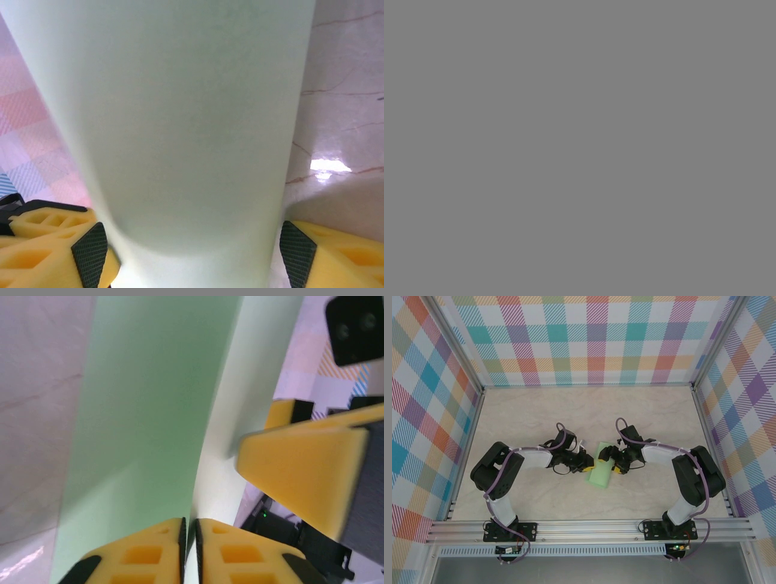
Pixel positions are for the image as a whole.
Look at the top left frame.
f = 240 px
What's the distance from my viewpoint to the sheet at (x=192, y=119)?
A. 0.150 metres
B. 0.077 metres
B
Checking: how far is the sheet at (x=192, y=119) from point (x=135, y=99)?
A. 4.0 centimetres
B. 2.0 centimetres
B
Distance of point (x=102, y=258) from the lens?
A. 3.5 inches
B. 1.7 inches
A
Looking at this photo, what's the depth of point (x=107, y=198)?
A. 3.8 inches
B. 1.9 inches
A
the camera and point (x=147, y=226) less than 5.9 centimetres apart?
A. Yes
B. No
B
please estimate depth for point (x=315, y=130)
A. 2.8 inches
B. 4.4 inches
A
